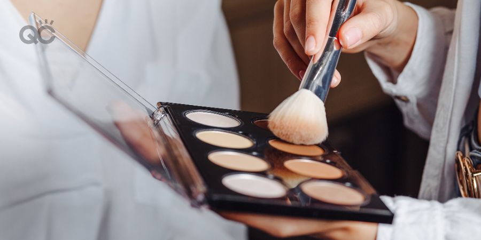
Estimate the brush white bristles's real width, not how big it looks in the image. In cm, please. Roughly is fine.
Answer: 3 centimeters
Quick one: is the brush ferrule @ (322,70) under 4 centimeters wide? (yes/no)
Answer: Yes
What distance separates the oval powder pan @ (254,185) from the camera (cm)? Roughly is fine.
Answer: 38 centimeters
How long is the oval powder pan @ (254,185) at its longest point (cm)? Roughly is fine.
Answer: 3 centimeters
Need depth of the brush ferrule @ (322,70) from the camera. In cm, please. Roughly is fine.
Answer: 44 centimeters
